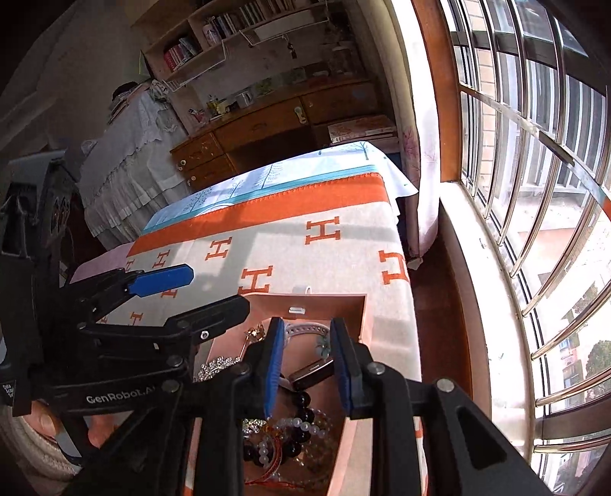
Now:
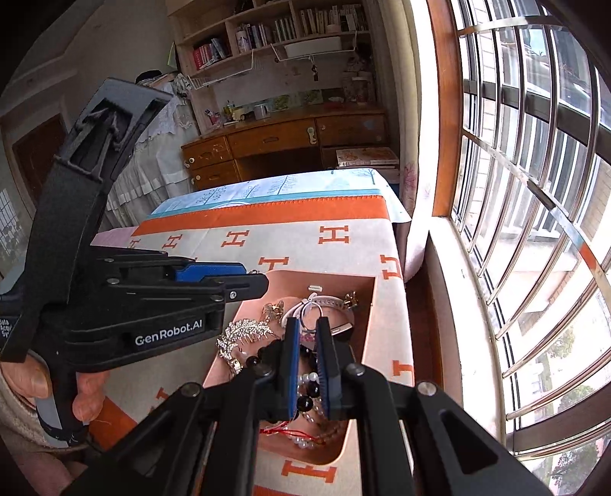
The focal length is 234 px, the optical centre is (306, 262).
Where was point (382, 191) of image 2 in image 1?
[378, 166]
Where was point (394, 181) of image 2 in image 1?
[394, 150]
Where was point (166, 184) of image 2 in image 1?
[162, 190]
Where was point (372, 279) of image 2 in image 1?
[362, 297]
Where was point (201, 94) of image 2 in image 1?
[181, 94]
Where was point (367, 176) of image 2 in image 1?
[359, 151]
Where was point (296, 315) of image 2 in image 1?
hidden
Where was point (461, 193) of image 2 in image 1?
[469, 154]
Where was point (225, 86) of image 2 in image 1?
[204, 82]
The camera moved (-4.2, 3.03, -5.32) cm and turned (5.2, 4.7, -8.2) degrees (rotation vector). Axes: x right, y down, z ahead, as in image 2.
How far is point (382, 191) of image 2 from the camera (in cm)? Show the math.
In image 1: (378, 166)
Lens distortion: too large to triangulate
Depth by eye: about 44.6 cm
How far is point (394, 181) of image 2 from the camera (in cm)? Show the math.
In image 1: (394, 150)
Lens distortion: too large to triangulate
Depth by eye: about 82.9 cm
